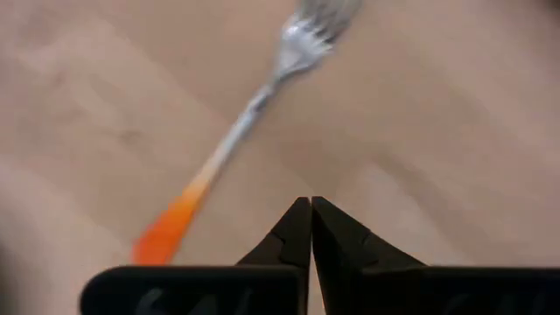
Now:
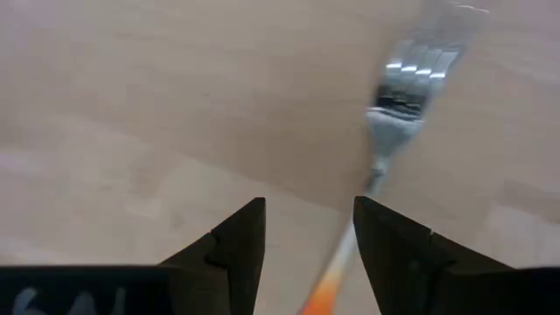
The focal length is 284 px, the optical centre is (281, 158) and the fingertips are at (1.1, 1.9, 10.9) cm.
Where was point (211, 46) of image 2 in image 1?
out of view
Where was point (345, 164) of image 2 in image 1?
[247, 74]
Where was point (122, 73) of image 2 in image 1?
out of view
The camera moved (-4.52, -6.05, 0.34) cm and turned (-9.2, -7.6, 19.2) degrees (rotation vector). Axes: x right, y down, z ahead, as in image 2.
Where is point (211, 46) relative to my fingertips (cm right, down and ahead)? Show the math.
In image 1: out of view, so can't triangulate
Estimated depth ≈ 13.4 cm
Right of the camera = (x - centre x) × depth / focal length = (211 - 281) × 13.4 / 284 = -3.3 cm
Down from the camera = (y - centre y) × depth / focal length = (46 - 158) × 13.4 / 284 = -5.3 cm
From the fingertips = (right, down, depth) - fingertips = (-3.3, -5.3, 13.4) - (1.1, 1.9, 10.9) = (-4.4, -7.2, 2.5) cm
Between the fingers? no
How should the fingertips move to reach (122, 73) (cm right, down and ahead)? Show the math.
In image 1: out of view, so can't triangulate
Estimated depth ≈ 14.1 cm
Right of the camera = (x - centre x) × depth / focal length = (122 - 281) × 14.1 / 284 = -7.9 cm
Down from the camera = (y - centre y) × depth / focal length = (73 - 158) × 14.1 / 284 = -4.2 cm
From the fingertips = (right, down, depth) - fingertips = (-7.9, -4.2, 14.1) - (1.1, 1.9, 10.9) = (-9.0, -6.1, 3.2) cm
Between the fingers? no
